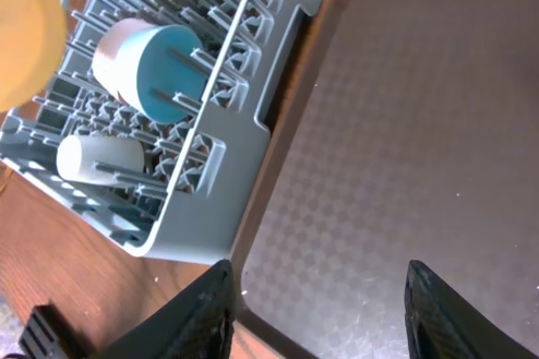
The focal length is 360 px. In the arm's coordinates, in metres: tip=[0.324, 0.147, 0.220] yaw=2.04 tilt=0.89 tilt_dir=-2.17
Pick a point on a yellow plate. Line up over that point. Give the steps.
Yellow plate: at (16, 14)
Going straight down, the gripper lands at: (459, 284)
Offset right in the picture ≈ -0.364 m
Offset up in the picture ≈ 0.256 m
Picture right, in the arm's axes = (cos(yaw), sin(yaw)) = (cos(2.04), sin(2.04)) = (-0.452, 0.892)
Picture up, in the arm's axes = (-sin(yaw), cos(yaw)) = (-0.892, -0.452)
Move = offset right × picture right + offset up × picture up = -0.364 × (-0.452, 0.892) + 0.256 × (-0.892, -0.452) = (-0.064, -0.440) m
New position = tip + move = (0.324, 0.147) + (-0.064, -0.440) = (0.260, -0.293) m
Distance to move = √((-0.064)² + (-0.440)²) = 0.445 m
Lined up to begin with (within 0.02 m)? 0.445 ≥ 0.02, so no
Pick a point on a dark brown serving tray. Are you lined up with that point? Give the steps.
Dark brown serving tray: at (447, 157)
Going straight down, the gripper lands at: (459, 284)
Offset right in the picture ≈ 0.002 m
Offset up in the picture ≈ 0.106 m
Picture right, in the arm's axes = (cos(yaw), sin(yaw)) = (cos(2.04), sin(2.04)) = (-0.452, 0.892)
Picture up, in the arm's axes = (-sin(yaw), cos(yaw)) = (-0.892, -0.452)
Move = offset right × picture right + offset up × picture up = 0.002 × (-0.452, 0.892) + 0.106 × (-0.892, -0.452) = (-0.095, -0.046) m
New position = tip + move = (0.324, 0.147) + (-0.095, -0.046) = (0.229, 0.101) m
Distance to move = √((-0.095)² + (-0.046)²) = 0.106 m
Lined up (within 0.02 m)? 0.106 ≥ 0.02, so no
